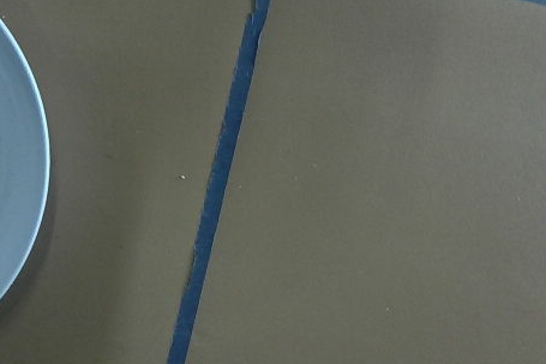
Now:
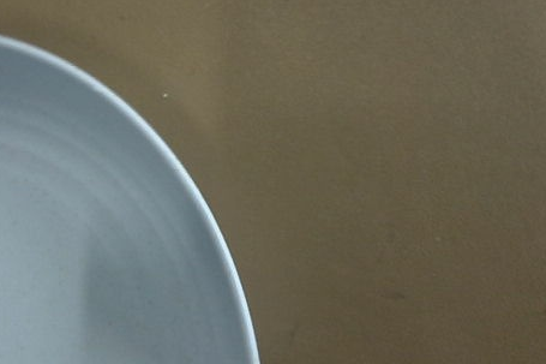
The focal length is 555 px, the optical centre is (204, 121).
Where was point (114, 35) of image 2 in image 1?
out of view
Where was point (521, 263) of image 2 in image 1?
[174, 151]
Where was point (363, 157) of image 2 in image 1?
[109, 79]
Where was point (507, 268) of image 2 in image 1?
[167, 152]
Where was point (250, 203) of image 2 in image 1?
[41, 91]
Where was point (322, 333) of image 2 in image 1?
[65, 167]
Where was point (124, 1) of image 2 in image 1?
out of view
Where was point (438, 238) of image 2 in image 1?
[137, 130]
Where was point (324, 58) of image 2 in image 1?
[102, 17]
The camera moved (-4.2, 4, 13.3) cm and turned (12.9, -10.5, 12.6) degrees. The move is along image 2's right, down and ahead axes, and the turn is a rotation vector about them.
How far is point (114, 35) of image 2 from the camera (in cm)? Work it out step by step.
Same point in image 1: out of view, so can't triangulate
Estimated depth ≈ 19.5 cm
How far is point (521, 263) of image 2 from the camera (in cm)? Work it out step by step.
Same point in image 1: (174, 151)
Lens distortion: small
Without the rotation = (174, 151) rotated by (-12.9, 10.5, -12.6) degrees = (298, 275)
Shift in x = 298 - 521 = -223 px
Pixels from centre = 298 - 204 = 94 px
Depth = (focal length × move right - pixels from centre × move ahead) / shift = (555 × (-4.2) - 94 × 13.3) / (-223) = (-2331 - 1250.2) / (-223) = -3581.2 / (-223) = 16.1 cm
